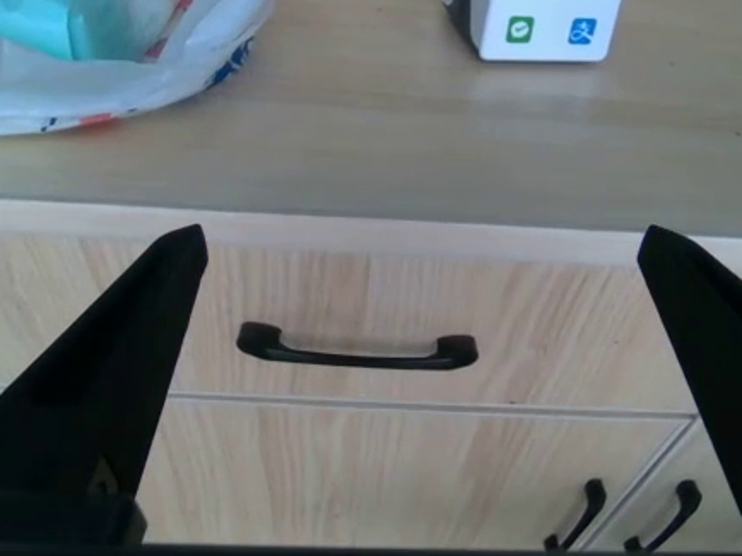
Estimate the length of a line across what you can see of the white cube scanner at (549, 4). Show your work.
True size ≈ 12.6 cm
Edges: (445, 4), (619, 4)
Apparent size = 619 − 445 = 174 px
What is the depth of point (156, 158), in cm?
27.8
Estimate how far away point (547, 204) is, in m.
0.27
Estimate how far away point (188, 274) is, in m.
0.12
